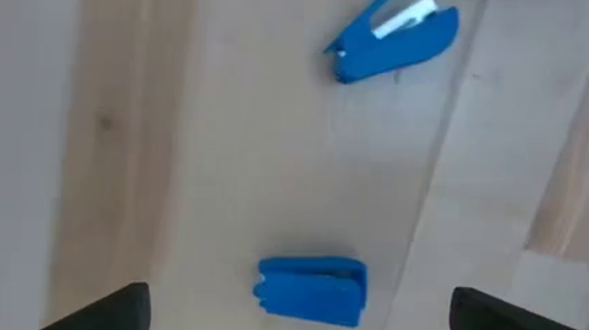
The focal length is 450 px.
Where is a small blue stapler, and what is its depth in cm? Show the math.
Position in the image: (311, 290)
Opposite edges: (253, 292), (367, 292)
Size in pixels = 367 - 253 = 114 px
True size ≈ 3.9 cm
Distance = focal length × true size / size in pixels = 450 × 3.9 / 114 = 15.4 cm
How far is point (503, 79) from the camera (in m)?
0.157
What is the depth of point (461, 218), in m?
0.169
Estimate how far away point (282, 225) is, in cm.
16.9
